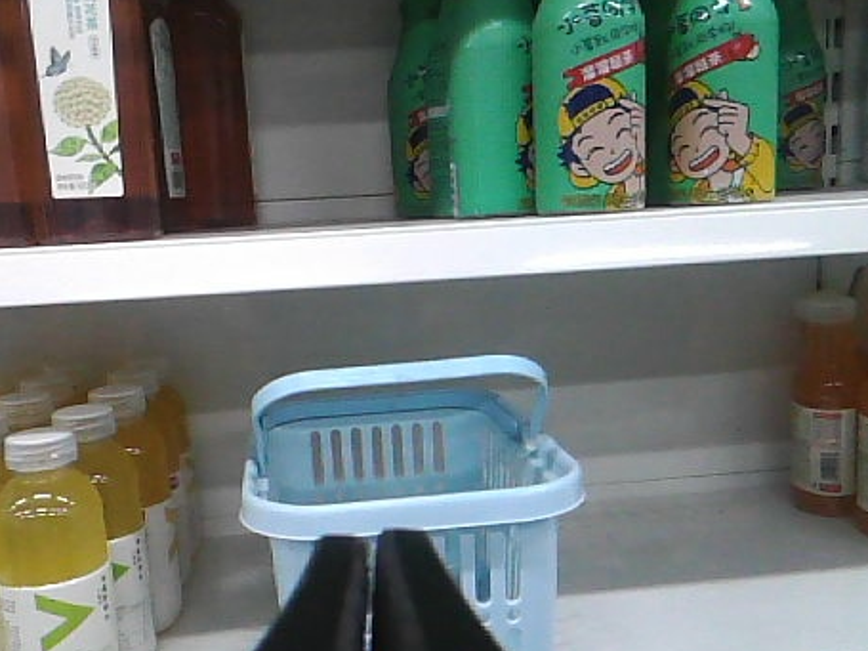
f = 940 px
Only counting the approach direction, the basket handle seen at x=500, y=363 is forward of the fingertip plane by 395 millimetres.
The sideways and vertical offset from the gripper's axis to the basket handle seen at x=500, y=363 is 81 millimetres to the right and 124 millimetres down.
